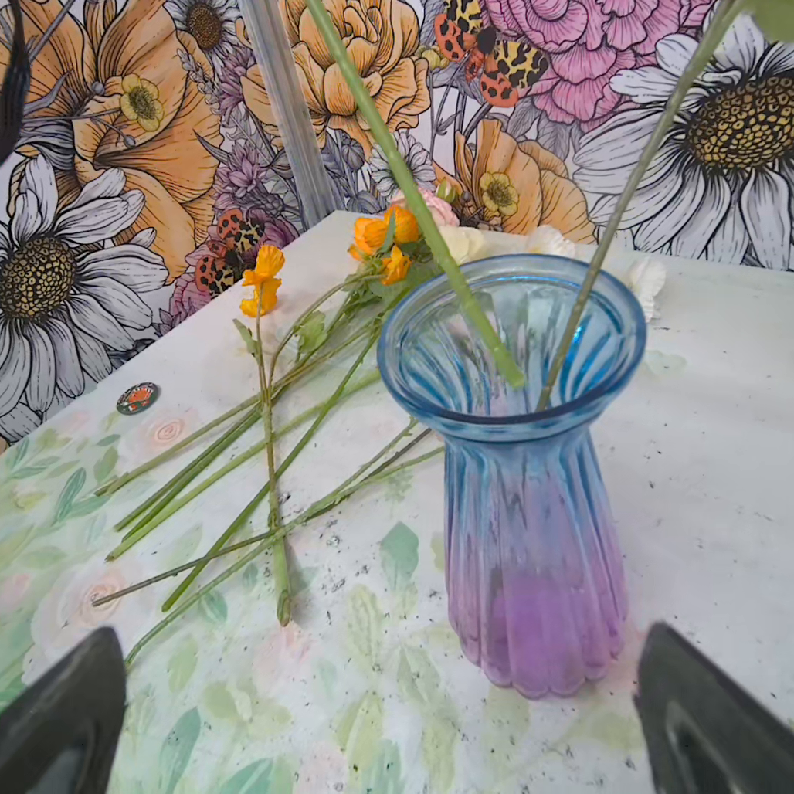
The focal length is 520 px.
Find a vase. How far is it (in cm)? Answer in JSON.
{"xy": [536, 579], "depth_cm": 23.9}
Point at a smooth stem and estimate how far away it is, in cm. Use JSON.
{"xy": [387, 448], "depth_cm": 47.0}
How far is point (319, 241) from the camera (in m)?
0.84
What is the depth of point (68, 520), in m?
0.50
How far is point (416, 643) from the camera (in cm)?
34.2
